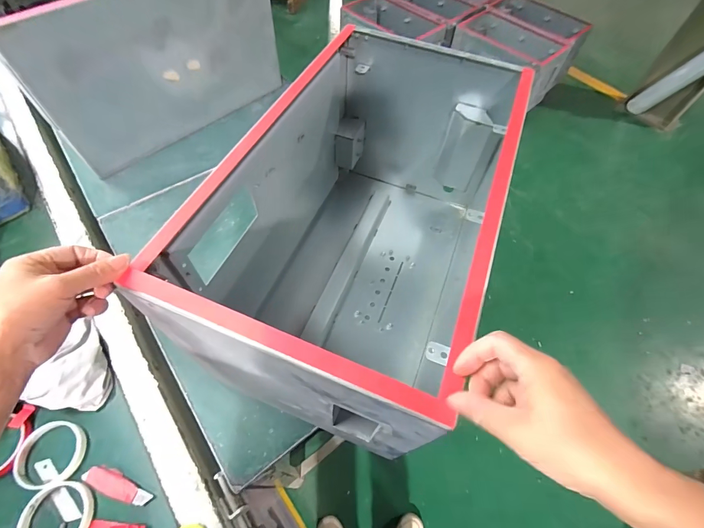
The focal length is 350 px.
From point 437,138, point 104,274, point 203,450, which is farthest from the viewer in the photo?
point 437,138

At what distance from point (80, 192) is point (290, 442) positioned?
71.7cm

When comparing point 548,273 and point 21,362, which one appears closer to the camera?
point 21,362

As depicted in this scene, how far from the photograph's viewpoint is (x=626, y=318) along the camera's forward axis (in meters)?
1.432

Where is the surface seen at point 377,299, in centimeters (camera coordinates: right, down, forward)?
(4.8, 6.5, 65.4)

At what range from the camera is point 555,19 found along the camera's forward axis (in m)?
2.056

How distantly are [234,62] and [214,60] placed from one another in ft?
0.159

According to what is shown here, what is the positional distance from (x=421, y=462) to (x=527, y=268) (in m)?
0.902

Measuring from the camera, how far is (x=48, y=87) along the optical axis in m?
0.628

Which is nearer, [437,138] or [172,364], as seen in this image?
[172,364]

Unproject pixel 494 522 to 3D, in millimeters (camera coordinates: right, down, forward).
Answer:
(412, 749, 1019)

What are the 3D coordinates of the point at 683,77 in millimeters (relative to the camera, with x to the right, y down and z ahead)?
(1808, -1018, 1920)

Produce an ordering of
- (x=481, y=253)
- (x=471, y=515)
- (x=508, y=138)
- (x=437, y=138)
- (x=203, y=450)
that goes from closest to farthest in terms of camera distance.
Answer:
1. (x=481, y=253)
2. (x=508, y=138)
3. (x=203, y=450)
4. (x=437, y=138)
5. (x=471, y=515)

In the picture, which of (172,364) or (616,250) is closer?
(172,364)

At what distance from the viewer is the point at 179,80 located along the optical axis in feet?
2.563

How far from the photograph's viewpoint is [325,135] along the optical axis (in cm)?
63.7

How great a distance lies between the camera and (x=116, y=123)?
2.418 ft

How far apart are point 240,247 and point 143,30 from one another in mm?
536

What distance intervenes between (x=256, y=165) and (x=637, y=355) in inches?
63.72

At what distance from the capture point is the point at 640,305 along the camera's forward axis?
1452mm

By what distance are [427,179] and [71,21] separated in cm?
70.2

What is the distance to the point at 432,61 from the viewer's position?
0.575 meters

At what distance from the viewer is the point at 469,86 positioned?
0.582m
